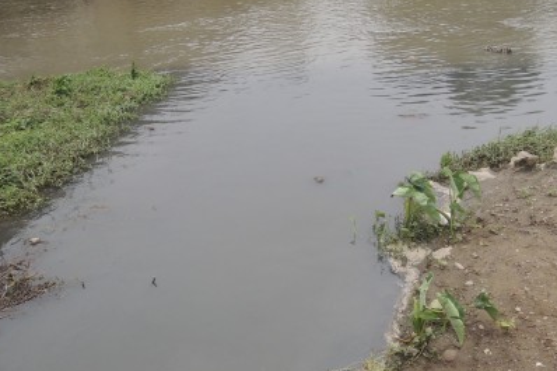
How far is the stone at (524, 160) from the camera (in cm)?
583.6
